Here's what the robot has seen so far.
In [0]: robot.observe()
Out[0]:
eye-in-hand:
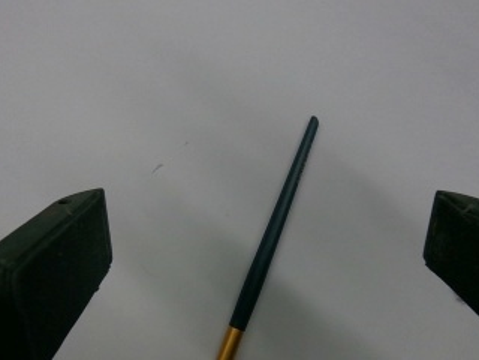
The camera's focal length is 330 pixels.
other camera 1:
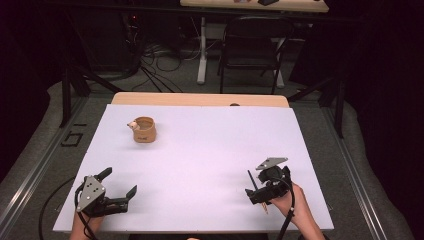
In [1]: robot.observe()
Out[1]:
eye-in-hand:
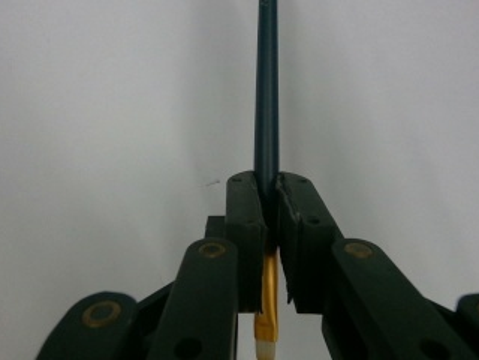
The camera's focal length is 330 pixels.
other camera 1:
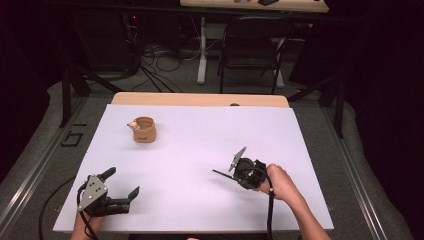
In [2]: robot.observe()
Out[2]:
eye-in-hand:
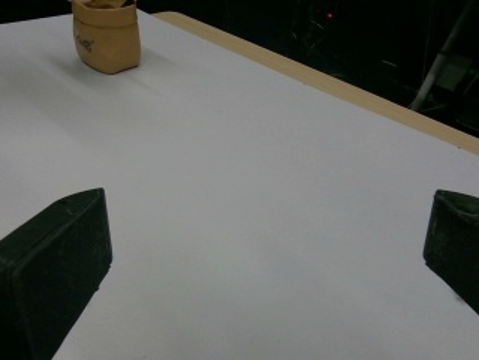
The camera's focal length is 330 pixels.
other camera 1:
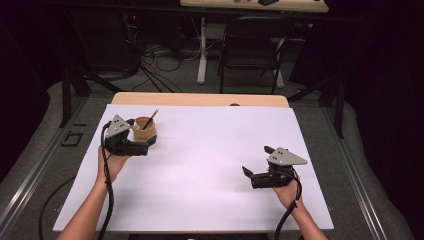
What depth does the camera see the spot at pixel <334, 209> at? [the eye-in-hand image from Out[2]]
around 27.1 cm
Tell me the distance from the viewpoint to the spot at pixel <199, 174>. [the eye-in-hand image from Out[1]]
around 14.3 cm
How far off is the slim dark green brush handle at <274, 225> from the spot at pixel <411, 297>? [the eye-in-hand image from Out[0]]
around 7.2 cm
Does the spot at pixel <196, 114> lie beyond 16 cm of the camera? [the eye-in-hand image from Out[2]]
yes
